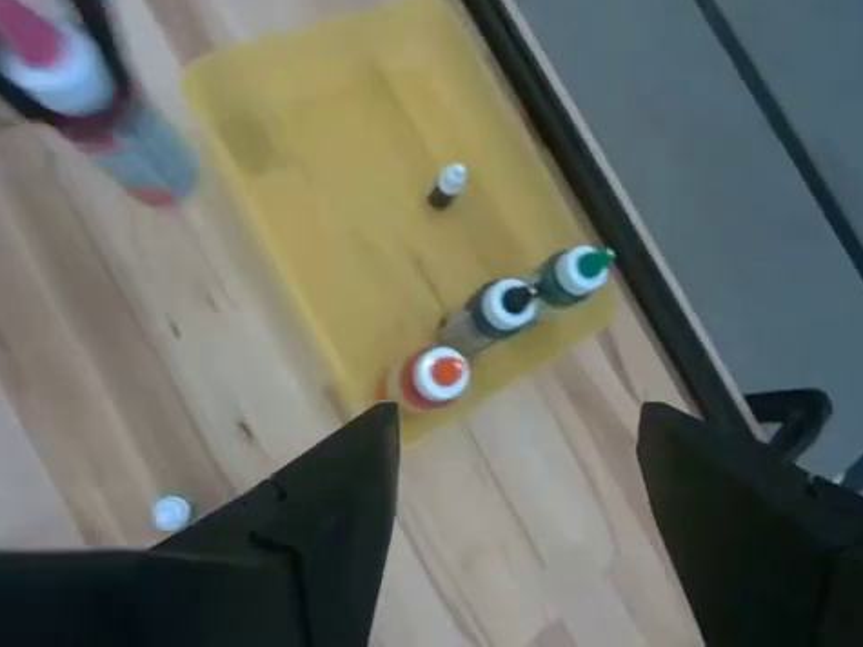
Of the green cap at (596, 258) and the yellow tray at (342, 108), the object closer to the gripper's fingertips is the green cap.
Moving the green cap at (596, 258) over to the white cap at (173, 507) requires a horizontal shift in the frame to the left.
The vertical direction in the picture that takes the yellow tray at (342, 108) to the white cap at (173, 507) is down.
